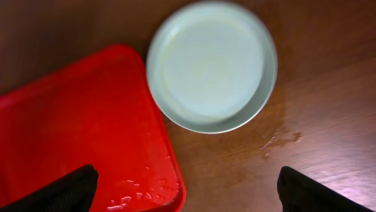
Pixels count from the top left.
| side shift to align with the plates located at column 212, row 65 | right by 1.6 inches |
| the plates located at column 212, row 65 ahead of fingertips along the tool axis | 9.0 inches |
